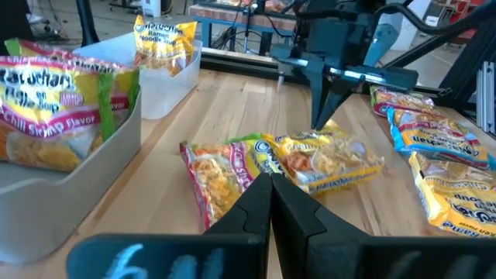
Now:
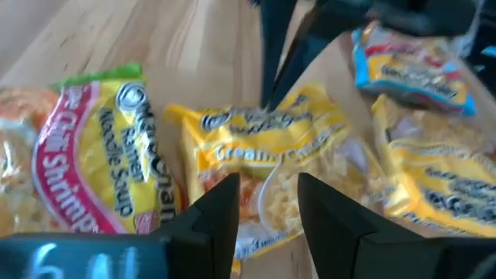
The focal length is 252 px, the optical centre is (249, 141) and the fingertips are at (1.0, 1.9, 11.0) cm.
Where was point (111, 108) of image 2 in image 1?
[253, 151]
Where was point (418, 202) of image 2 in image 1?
[450, 212]
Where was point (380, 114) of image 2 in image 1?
[414, 162]
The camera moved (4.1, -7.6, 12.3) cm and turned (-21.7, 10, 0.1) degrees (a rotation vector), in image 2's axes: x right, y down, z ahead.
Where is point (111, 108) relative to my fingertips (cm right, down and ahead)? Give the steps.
Same point in image 1: (253, 151)
Lens distortion: small
Without the rotation = (253, 151) rotated by (21.7, -10, -0.1) degrees = (207, 51)
Parallax in x = 207 - 111 = 96 px
Pixels from centre = 207 - 249 = -42 px
Depth = (focal length · move right - pixels from centre · move ahead) / parallax = (252 · 4.1 - (-42) · 12.3) / 96 = (1033.2 - (-516.6)) / 96 = 1549.8 / 96 = 16.1 cm
Right of the camera = (x - centre x) · depth / focal length = (111 - 249) · 16.1 / 252 = -8.8 cm
Down from the camera = (y - centre y) · depth / focal length = (108 - 141) · 16.1 / 252 = -2.1 cm
Offset = (right, down, depth) - fingertips = (-8.8, -2.1, 16.1) - (1.0, 1.9, 11.0) = (-9.8, -4.0, 5.1) cm
Would closing now pinch that exact spot? no
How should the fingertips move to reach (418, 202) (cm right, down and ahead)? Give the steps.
Same point in image 1: (450, 212)
Lens distortion: small
Without the rotation = (450, 212) rotated by (21.7, -10, -0.1) degrees = (382, 112)
Parallax in y = 112 - 202 = -90 px
Pixels from centre = 112 - 141 = -29 px
Depth = (focal length · move down - pixels from centre · move ahead) / parallax = (252 · (-7.6) - (-29) · 12.3) / (-90) = (-1915.2 - (-356.7)) / (-90) = -1558.5 / (-90) = 17.3 cm
Right of the camera = (x - centre x) · depth / focal length = (418 - 249) · 17.3 / 252 = 11.6 cm
Down from the camera = (y - centre y) · depth / focal length = (202 - 141) · 17.3 / 252 = 4.2 cm
Offset = (right, down, depth) - fingertips = (11.6, 4.2, 17.3) - (1.0, 1.9, 11.0) = (10.6, 2.3, 6.3) cm
Would closing now pinch that exact spot? no
